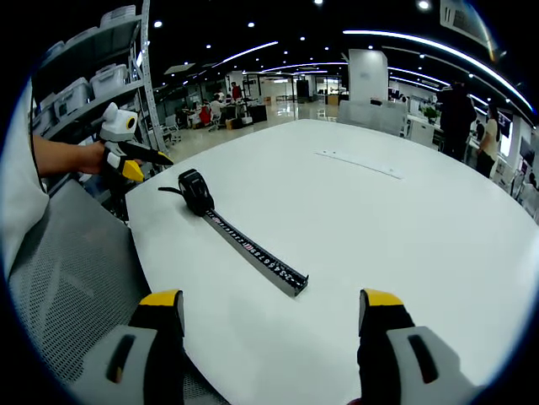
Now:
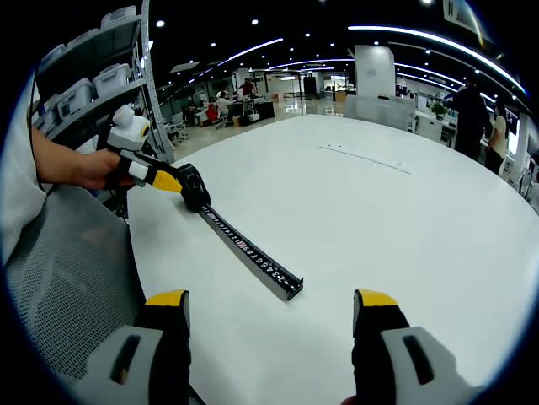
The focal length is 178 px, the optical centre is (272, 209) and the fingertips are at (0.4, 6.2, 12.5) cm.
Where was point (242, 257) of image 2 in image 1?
[250, 259]
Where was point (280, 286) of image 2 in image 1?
[288, 283]
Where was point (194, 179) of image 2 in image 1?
[200, 184]
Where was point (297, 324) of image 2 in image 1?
[304, 317]
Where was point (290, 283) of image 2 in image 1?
[297, 280]
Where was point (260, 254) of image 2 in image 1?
[267, 255]
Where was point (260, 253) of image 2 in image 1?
[267, 254]
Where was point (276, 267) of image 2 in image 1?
[283, 267]
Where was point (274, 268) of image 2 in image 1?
[281, 268]
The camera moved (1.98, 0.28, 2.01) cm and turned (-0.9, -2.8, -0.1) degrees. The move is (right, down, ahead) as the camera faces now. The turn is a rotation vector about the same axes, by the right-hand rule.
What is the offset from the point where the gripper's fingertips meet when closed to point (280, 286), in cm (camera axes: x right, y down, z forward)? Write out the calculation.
Match in image 1: (288, 283)
Lens distortion: small
Without the rotation = (288, 283) rotated by (0.9, 2.8, 0.1) degrees = (297, 280)
Shift in x = 297 − 280 = 17 px
Pixels from centre = 297 − 272 = 25 px
Depth = (focal length × move right − pixels from centre × move ahead) ÷ shift = (178 × 1.98 − 25 × 2.01) ÷ 17 = (352.44 − 50.25) ÷ 17 = 302.19 ÷ 17 = 17.8 cm
Right of the camera ≈ 0.9 cm
Down from the camera ≈ 8.2 cm
From the fingertips = (right, down, depth) − fingertips = (0.9, 8.2, 17.8) − (0.4, 6.2, 12.5) = (0.5, 2.0, 5.3) cm
Is that point where the fingertips would close? no
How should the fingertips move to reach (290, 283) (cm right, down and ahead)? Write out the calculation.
Match in image 1: (297, 280)
Lens distortion: small
Without the rotation = (297, 280) rotated by (0.9, 2.8, 0.1) degrees = (306, 277)
Shift in x = 306 − 290 = 16 px
Pixels from centre = 306 − 272 = 34 px
Depth = (focal length × move right − pixels from centre × move ahead) ÷ shift = (178 × 1.98 − 34 × 2.01) ÷ 16 = (352.44 − 68.34) ÷ 16 = 284.1 ÷ 16 = 17.8 cm
Right of the camera ≈ 1.9 cm
Down from the camera ≈ 7.9 cm
From the fingertips = (right, down, depth) − fingertips = (1.9, 7.9, 17.8) − (0.4, 6.2, 12.5) = (1.5, 1.7, 5.3) cm
Is that point where the fingertips would close? no
